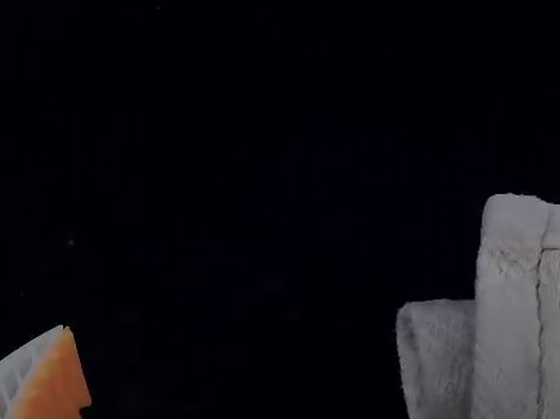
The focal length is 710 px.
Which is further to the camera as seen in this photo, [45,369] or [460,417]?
[460,417]

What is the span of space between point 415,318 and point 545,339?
0.093ft

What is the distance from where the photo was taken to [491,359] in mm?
133

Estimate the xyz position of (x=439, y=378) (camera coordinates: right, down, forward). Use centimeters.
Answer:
(3.2, 3.5, 14.0)

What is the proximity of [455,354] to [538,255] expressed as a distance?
0.091 ft

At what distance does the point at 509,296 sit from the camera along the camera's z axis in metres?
0.139

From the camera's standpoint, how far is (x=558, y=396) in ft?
0.426

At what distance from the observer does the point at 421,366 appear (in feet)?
0.467

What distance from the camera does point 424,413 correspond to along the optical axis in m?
0.139

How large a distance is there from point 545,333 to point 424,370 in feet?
0.087

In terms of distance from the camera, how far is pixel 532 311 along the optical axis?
0.137 metres

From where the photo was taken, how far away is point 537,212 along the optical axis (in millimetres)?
148

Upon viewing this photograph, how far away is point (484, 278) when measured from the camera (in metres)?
0.141

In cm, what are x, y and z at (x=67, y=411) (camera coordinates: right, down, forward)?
(-4.0, 3.6, 11.9)

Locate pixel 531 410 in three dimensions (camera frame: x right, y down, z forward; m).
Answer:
(0.049, 0.040, 0.128)

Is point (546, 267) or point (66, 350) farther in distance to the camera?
point (546, 267)

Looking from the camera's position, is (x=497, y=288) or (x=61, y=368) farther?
(x=497, y=288)

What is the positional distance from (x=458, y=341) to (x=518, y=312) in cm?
1.4

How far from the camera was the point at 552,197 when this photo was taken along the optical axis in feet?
0.621
